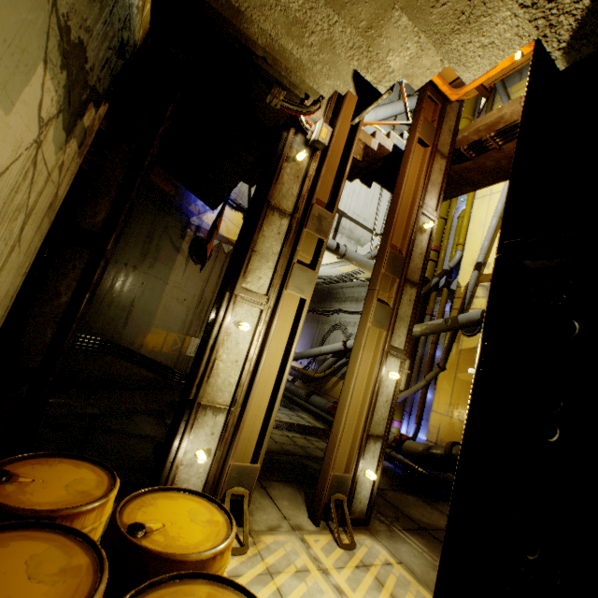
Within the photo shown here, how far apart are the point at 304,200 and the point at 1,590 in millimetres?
4737

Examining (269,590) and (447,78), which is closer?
(269,590)

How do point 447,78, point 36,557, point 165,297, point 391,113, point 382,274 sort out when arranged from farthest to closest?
point 391,113 > point 165,297 > point 447,78 > point 382,274 > point 36,557

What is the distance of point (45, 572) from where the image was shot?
4.46 ft

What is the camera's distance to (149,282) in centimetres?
752

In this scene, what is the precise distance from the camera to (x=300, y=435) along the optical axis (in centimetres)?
985

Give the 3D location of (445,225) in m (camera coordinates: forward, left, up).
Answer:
(14.34, -7.01, 3.52)

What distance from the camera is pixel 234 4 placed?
2.27 m

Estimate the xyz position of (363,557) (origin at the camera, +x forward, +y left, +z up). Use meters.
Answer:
(4.28, -0.93, -3.70)

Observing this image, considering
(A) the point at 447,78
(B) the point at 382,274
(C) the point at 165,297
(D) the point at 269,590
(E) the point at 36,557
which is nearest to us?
(E) the point at 36,557

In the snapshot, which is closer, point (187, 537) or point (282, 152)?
point (187, 537)

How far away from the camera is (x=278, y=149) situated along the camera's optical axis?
15.2 ft

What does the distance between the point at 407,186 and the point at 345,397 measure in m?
4.35

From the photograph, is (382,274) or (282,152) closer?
(282,152)

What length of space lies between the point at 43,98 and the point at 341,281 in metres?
15.1

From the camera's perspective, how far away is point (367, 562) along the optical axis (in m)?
4.18

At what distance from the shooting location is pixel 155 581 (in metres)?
1.46

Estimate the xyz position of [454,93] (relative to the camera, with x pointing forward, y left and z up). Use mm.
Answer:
(5828, -3032, 3998)

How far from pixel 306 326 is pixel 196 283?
42.8ft

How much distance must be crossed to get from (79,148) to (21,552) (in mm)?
3421

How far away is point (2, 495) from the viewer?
5.71ft

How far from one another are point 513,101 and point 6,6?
755cm

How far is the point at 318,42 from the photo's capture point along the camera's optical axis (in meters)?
2.12
